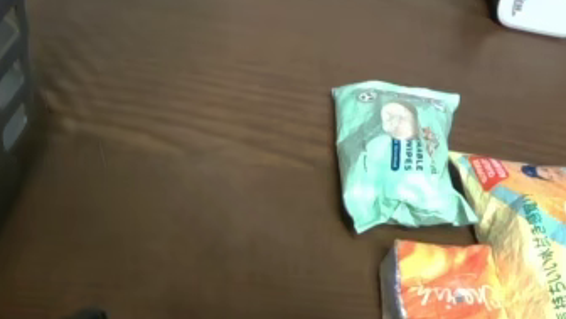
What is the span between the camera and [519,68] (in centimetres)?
43.1

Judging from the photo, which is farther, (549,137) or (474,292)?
(549,137)

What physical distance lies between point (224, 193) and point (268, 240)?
37mm

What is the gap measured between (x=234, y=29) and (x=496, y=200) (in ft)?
0.760

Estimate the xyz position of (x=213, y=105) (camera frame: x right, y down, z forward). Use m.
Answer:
(-0.041, -0.033, 0.348)

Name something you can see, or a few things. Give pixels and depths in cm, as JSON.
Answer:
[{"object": "green pack", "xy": [400, 151], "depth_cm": 29.6}]

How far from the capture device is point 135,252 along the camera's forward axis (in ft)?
0.885

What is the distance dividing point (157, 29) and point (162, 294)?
20.7 centimetres

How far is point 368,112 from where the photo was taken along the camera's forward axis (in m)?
0.323

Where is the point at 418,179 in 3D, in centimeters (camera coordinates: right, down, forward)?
(7.3, 1.1, 28.6)

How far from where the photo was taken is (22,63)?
0.247 m

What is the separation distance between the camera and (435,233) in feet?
0.976

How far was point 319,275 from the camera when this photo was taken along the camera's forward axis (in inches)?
10.68

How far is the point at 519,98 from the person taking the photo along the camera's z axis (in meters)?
0.401

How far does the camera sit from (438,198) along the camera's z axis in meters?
0.286

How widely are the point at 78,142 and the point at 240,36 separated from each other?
0.144 metres

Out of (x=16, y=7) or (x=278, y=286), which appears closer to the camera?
(x=16, y=7)

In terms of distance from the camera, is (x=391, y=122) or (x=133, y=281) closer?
(x=133, y=281)
